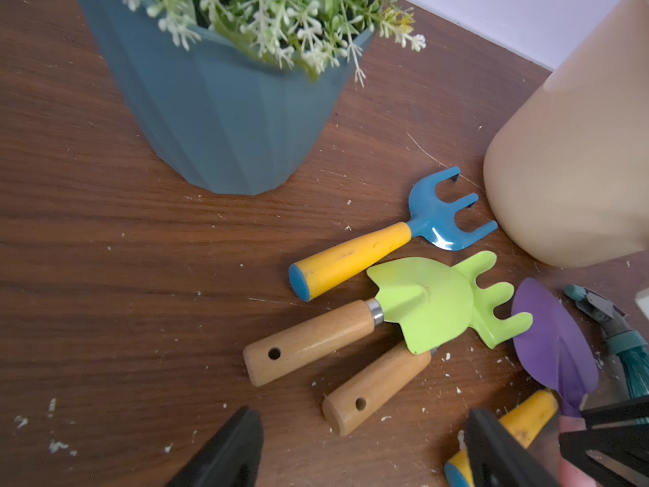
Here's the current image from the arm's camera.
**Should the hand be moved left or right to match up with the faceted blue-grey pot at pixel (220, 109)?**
left

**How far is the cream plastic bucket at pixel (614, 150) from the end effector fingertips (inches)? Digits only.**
9.8

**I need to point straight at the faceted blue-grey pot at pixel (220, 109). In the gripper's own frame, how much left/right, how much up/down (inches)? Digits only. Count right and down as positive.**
(-2.4, -3.1)

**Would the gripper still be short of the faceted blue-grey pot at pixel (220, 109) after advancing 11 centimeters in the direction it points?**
No.

